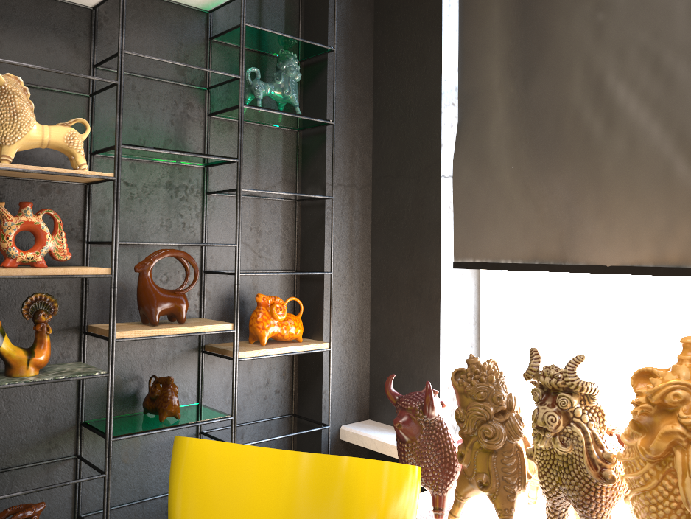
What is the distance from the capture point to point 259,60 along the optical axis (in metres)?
2.95

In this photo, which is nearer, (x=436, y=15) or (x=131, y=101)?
(x=131, y=101)

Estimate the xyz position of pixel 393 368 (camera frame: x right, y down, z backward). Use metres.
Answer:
(0.22, 0.50, -3.07)

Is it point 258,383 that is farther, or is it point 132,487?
point 258,383

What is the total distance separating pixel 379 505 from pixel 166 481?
1480 mm

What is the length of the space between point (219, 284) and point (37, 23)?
1.24 metres

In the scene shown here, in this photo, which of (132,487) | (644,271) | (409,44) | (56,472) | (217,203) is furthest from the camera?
(409,44)

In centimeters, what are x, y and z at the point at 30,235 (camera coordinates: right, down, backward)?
(-112, -9, -231)

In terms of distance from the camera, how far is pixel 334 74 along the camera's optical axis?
290cm

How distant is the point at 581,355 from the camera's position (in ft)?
5.61

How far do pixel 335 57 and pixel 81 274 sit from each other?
146 cm

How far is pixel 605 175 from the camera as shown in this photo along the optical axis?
89.4 inches

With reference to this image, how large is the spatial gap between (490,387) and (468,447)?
0.19 meters

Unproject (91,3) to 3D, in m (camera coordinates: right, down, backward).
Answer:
(-0.95, -0.96, -2.38)

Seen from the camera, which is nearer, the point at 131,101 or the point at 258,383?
the point at 131,101

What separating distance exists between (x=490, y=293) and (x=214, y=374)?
129 cm

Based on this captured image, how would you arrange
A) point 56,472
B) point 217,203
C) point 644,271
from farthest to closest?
1. point 217,203
2. point 56,472
3. point 644,271

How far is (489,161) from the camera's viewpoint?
266cm

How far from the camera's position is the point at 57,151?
236 centimetres

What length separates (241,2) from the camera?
256 centimetres

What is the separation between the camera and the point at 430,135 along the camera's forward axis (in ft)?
9.53

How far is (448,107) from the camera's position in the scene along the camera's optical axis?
9.47ft

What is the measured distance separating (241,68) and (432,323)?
136cm
